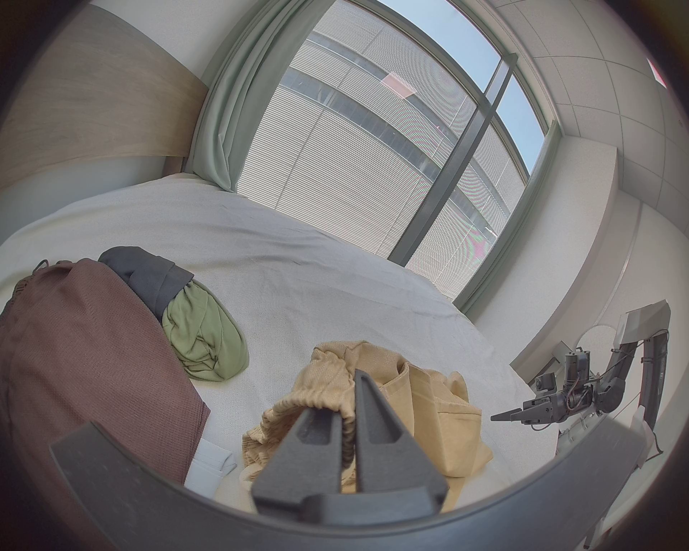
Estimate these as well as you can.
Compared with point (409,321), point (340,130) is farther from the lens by 35.7 centimeters.
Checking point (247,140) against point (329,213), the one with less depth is point (247,140).
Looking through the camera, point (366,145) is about 105.3 centimeters away.
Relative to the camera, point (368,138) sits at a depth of 102.9 centimeters.
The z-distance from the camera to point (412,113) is 99.8 centimeters.
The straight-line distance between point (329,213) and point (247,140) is 66.8 centimeters.
